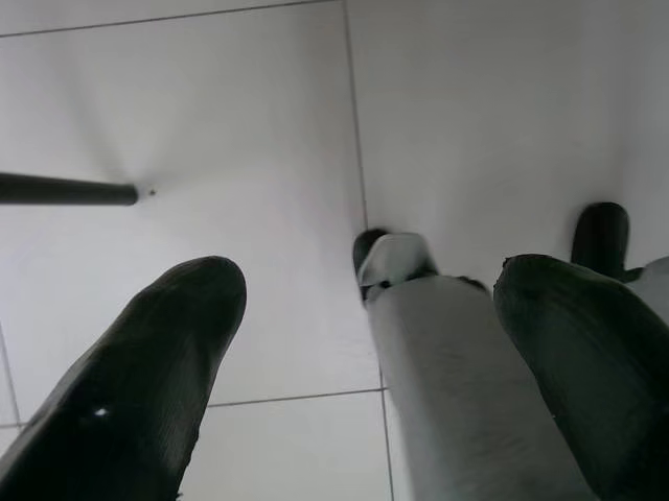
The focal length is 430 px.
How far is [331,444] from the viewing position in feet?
2.16

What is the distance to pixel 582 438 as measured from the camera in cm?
7.4

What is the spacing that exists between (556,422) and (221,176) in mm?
572

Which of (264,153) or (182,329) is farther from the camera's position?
(264,153)

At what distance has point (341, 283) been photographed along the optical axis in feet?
2.02

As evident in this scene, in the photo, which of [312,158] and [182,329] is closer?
[182,329]

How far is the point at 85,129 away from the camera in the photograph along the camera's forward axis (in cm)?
58.3

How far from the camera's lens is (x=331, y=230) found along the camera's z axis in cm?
60.8

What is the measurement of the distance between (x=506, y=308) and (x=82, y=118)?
0.66 meters

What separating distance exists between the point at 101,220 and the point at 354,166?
366 mm

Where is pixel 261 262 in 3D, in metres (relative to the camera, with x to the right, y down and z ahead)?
(-0.113, 0.017, 0.609)

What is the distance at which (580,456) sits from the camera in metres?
0.08

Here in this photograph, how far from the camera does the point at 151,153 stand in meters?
0.59

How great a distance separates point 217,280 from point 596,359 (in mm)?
71

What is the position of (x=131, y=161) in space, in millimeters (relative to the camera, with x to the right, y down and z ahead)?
(-294, -126, 589)

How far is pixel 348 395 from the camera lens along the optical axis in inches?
25.90

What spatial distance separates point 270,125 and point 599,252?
19.71 inches

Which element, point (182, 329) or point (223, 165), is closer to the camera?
point (182, 329)

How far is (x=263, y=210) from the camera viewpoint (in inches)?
23.71

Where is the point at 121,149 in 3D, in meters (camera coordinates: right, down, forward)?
(-0.307, -0.142, 0.587)

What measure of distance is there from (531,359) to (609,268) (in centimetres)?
61.7
